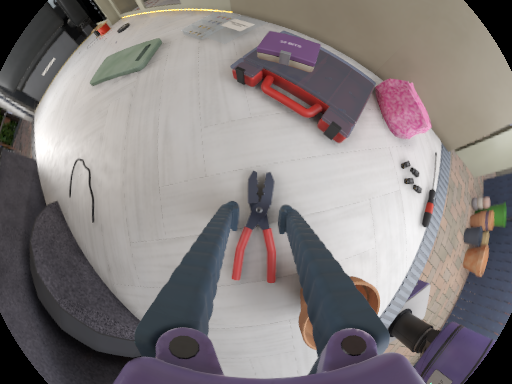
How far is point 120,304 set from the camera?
301mm

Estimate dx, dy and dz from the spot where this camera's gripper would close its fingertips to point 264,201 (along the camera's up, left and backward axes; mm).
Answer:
(26, -11, -26)

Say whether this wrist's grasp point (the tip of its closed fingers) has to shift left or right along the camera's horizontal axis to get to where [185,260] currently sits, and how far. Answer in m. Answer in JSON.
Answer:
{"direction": "left", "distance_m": 0.049}

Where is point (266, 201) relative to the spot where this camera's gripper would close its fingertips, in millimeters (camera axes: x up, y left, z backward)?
(26, -15, -26)

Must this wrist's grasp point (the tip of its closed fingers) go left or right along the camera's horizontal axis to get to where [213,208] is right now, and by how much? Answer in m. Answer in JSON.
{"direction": "left", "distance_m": 0.092}

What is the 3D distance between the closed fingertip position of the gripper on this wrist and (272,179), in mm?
80

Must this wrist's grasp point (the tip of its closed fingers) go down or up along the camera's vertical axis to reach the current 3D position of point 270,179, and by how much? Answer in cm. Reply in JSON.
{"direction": "up", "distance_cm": 6.9}

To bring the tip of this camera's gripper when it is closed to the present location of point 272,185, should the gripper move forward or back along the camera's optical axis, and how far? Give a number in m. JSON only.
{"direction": "forward", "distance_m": 0.029}

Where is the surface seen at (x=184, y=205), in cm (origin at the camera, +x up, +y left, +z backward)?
(-2.9, 15.3, -34.1)

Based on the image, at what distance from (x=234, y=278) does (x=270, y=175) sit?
21.7cm

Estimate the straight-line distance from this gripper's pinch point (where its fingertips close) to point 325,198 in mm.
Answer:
150

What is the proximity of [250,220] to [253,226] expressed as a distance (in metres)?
0.01

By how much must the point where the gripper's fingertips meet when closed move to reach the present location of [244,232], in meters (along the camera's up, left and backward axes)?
(-0.033, 0.027, -0.018)

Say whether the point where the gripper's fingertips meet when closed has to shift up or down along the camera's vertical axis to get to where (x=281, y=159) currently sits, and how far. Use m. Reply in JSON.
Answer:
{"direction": "up", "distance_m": 0.112}

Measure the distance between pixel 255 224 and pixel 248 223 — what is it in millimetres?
13

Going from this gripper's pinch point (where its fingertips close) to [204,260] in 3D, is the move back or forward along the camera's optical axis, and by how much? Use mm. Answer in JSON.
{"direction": "back", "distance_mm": 202}

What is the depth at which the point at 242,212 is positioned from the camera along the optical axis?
0.34 meters

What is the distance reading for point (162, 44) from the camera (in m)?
0.42

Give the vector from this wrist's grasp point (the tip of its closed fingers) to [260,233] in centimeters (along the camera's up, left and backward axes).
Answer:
(-3.8, -0.4, -3.3)

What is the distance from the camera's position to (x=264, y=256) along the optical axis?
0.33 metres
